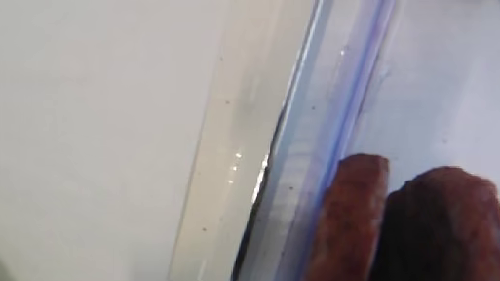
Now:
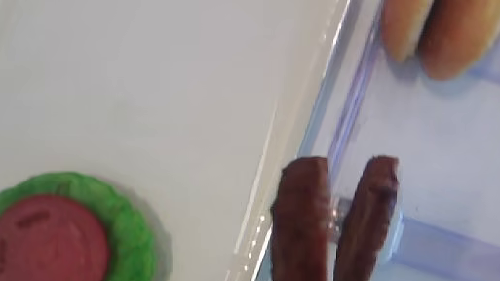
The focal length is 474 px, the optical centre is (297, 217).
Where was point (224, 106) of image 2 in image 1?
[114, 45]
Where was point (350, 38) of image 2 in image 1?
out of view
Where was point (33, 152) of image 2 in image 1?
out of view
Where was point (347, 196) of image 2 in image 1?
hidden
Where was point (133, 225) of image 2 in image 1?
out of view
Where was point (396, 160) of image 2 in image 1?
[495, 192]
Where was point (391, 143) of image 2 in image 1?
[436, 114]
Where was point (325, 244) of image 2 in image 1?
moved
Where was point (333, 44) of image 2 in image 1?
out of view
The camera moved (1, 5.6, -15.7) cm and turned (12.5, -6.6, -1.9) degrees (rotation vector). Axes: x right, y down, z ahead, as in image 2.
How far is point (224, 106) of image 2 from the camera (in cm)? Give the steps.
Same point in image 1: (114, 45)
Lens distortion: small
With the camera's turn undone = (114, 45) rotated by (-12.5, 6.6, 1.9) degrees = (186, 154)
Disparity in y = 154 - 106 = 48 px
Pixels from centre = 154 - 217 = -63 px
Depth = (focal length · move down - pixels from centre · move ahead) / disparity = (474 · 5.6 - (-63) · (-15.7)) / 48 = (2654.4 - 989.1) / 48 = 1665.3 / 48 = 34.7 cm
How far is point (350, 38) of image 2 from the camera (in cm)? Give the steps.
Same point in image 1: out of view, so can't triangulate
Estimated depth ≈ 34.4 cm
